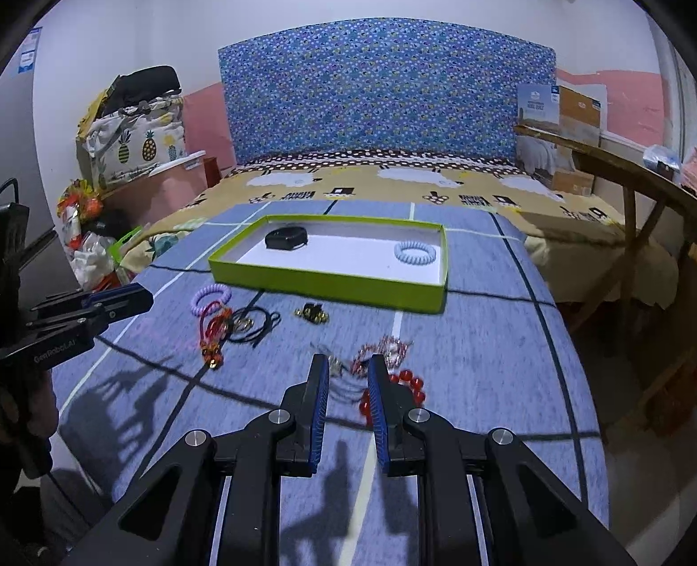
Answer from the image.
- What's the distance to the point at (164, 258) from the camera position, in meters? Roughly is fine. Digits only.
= 0.40
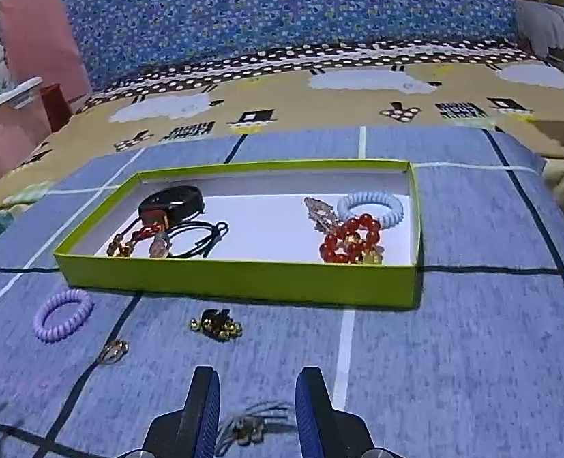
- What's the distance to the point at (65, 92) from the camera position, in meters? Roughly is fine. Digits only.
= 1.54
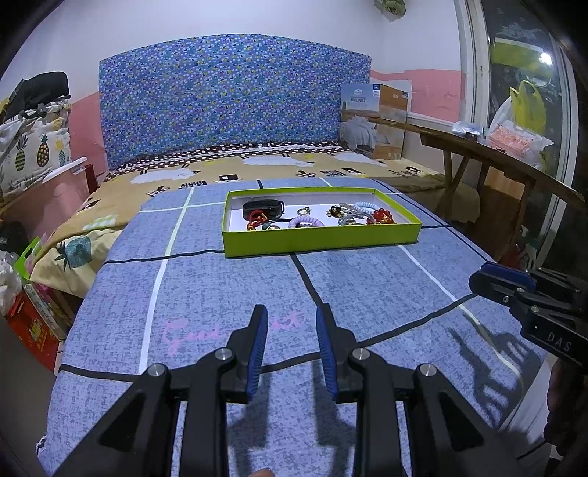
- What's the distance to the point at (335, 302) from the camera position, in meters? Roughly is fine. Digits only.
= 0.21
